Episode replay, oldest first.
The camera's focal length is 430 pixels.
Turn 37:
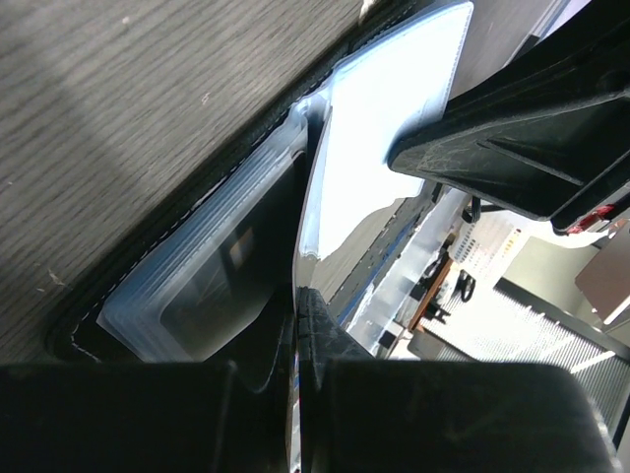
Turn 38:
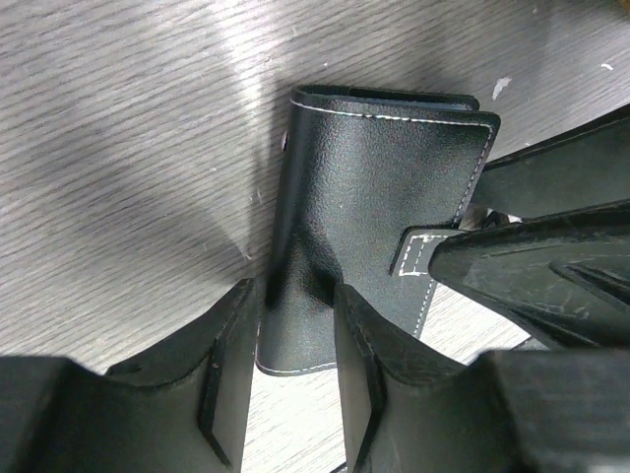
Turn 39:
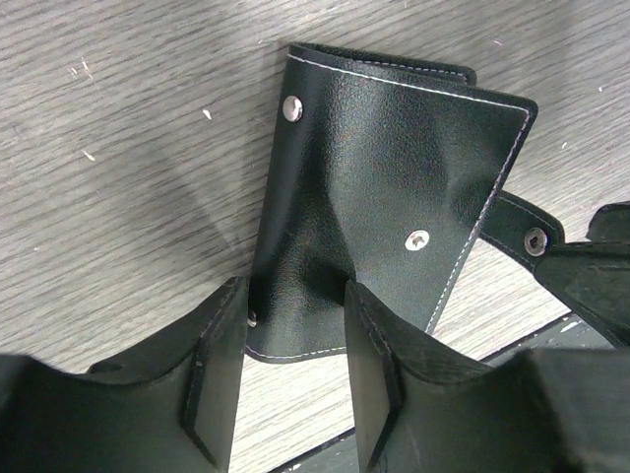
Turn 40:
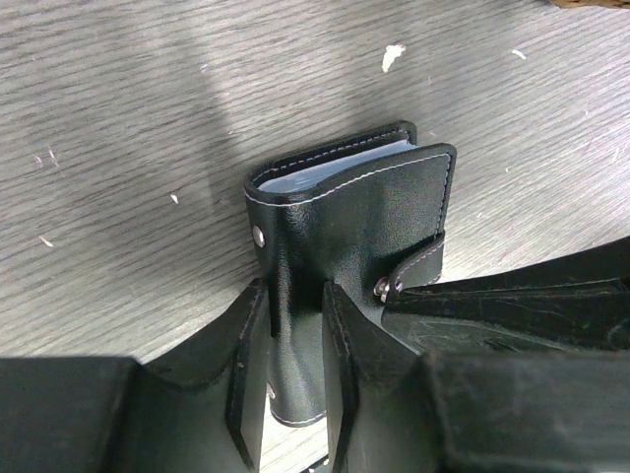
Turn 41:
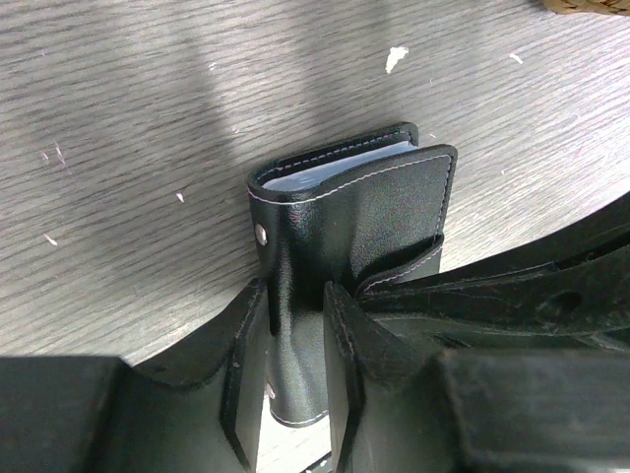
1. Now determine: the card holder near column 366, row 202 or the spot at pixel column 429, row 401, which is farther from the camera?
the card holder near column 366, row 202
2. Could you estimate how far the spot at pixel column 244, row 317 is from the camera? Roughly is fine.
11 cm
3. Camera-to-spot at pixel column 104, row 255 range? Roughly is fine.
12 cm
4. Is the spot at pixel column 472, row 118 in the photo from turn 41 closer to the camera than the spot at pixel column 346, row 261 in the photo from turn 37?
yes
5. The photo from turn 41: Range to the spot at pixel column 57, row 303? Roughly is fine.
11 cm
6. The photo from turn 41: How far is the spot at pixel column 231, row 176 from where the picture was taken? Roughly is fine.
13 cm
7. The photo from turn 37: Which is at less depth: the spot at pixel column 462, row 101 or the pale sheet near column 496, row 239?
the spot at pixel column 462, row 101
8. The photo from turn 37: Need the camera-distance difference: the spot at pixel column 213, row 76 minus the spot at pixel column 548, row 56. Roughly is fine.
-8 cm
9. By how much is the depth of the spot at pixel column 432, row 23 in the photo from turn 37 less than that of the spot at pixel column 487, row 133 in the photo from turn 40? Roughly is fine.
3 cm
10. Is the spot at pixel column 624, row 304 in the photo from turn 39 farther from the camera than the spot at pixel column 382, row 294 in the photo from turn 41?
no
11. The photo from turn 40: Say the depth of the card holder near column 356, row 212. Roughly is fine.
13 cm
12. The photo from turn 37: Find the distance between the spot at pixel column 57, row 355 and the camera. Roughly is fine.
8 cm
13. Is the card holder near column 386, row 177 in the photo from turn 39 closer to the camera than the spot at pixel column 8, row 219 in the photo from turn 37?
no
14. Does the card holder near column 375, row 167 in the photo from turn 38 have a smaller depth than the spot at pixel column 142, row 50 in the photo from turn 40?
no
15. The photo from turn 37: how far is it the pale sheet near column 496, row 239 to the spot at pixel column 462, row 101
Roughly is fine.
68 cm
